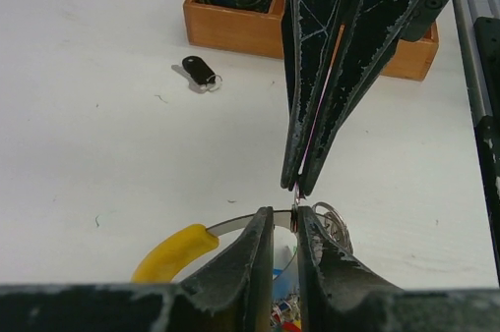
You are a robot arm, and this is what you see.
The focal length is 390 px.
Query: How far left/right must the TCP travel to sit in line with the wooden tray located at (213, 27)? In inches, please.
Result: 3.0 to the left
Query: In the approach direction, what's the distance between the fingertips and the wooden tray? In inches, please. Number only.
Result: 11.1
